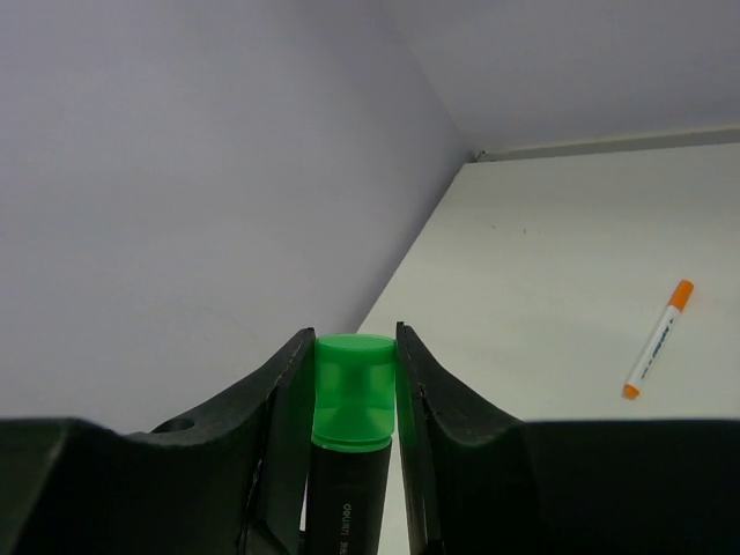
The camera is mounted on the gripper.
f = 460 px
Please identify which of the point at (325, 49) and the point at (190, 81) is nearest the camera.
1. the point at (325, 49) 2. the point at (190, 81)
=> 2
Please identify which of the point at (323, 274) and the point at (217, 111) is nearest the camera.
1. the point at (323, 274) 2. the point at (217, 111)
=> 2
Please identify which of the point at (22, 346) and the point at (266, 94) is nearest the camera.
1. the point at (22, 346) 2. the point at (266, 94)
=> 1
What's the depth of the point at (723, 81) in this frame?
1. 31.6 cm 2. 48.6 cm 3. 20.6 cm 4. 74.6 cm
=> 2
Let me check the distance from the point at (190, 81) to the point at (22, 346).
1. 32.5 cm 2. 18.1 cm
=> 1
Estimate the true distance between the point at (217, 111) and the point at (723, 81).
1. 103.8 cm 2. 193.1 cm 3. 55.8 cm
=> 3
how far between the point at (323, 274) and the point at (266, 94)
1. 24.6 cm 2. 49.8 cm 3. 12.2 cm
=> 1
